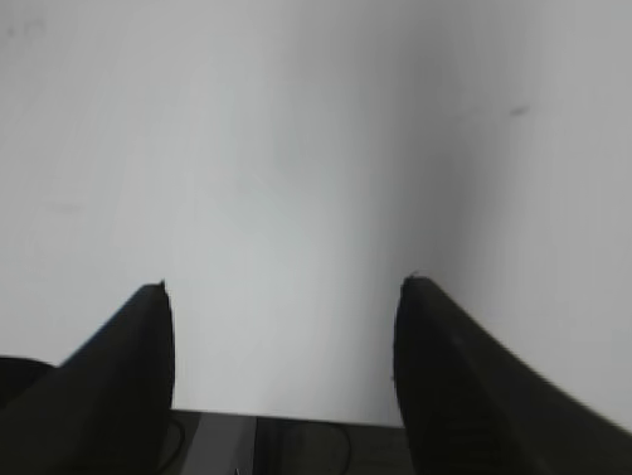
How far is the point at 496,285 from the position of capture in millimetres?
331

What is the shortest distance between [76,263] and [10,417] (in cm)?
28.2

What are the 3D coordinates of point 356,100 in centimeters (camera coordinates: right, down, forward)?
(2.0, -6.9, 30.6)

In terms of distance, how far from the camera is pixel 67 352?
357mm

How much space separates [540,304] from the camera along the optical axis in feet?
1.090

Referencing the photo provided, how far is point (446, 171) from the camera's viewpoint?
0.314 metres

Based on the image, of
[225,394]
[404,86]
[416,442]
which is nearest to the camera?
[416,442]

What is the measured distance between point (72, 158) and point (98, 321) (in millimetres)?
94

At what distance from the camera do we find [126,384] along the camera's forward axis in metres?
0.089

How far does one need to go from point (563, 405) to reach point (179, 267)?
0.913 feet

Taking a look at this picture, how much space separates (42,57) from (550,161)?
262mm

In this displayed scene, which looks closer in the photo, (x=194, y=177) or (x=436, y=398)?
(x=436, y=398)

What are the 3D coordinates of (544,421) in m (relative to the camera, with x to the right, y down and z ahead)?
(0.027, 0.022, 0.077)

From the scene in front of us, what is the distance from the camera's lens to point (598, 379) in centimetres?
34.3

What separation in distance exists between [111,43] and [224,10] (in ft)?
0.199

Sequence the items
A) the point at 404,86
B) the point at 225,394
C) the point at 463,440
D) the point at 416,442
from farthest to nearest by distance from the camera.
the point at 225,394 → the point at 404,86 → the point at 416,442 → the point at 463,440

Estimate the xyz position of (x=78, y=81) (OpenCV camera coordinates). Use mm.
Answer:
(-122, -80, 311)

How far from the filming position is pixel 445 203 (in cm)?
31.9

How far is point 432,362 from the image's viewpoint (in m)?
0.099

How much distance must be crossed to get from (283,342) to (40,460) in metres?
0.284

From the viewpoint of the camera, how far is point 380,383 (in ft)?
1.154

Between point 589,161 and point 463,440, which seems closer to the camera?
point 463,440
